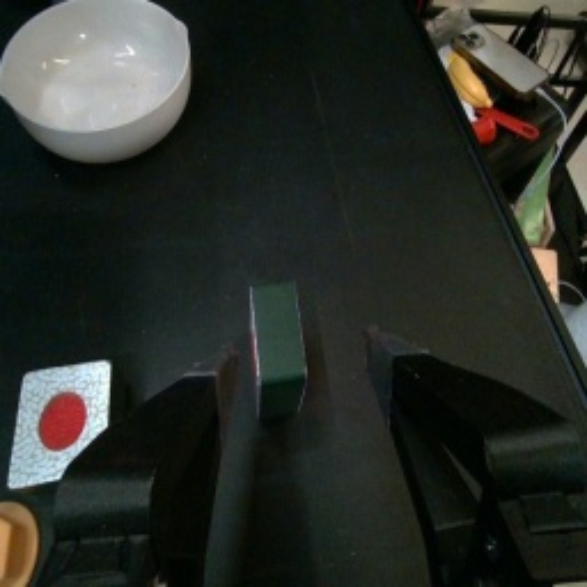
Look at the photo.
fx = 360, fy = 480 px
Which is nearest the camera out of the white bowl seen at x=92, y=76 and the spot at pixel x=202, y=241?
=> The spot at pixel x=202, y=241
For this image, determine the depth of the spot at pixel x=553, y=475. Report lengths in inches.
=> Approximately 2.8 inches
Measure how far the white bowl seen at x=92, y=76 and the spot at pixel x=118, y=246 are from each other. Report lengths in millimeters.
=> Approximately 123 millimeters
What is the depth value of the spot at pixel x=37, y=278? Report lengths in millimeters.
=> Approximately 220 millimeters
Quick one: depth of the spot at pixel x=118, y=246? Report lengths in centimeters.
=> Approximately 23.4 centimeters
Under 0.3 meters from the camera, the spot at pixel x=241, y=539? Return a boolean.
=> True
